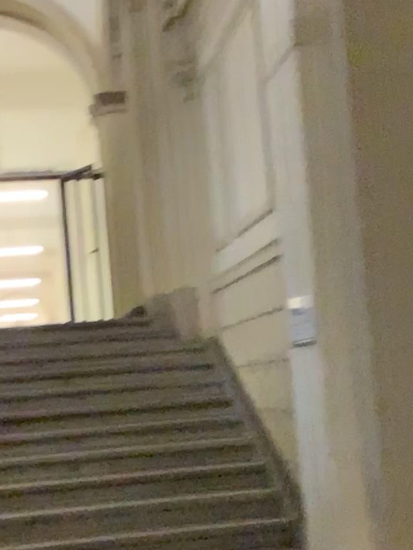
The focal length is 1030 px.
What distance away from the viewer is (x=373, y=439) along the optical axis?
177 inches

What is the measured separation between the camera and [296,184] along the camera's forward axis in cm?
474

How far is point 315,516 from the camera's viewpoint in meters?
4.74

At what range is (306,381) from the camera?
188 inches

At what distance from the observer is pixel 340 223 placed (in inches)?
182

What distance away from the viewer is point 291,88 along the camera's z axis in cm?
479

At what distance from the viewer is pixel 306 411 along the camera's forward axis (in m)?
4.79

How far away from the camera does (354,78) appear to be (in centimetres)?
469
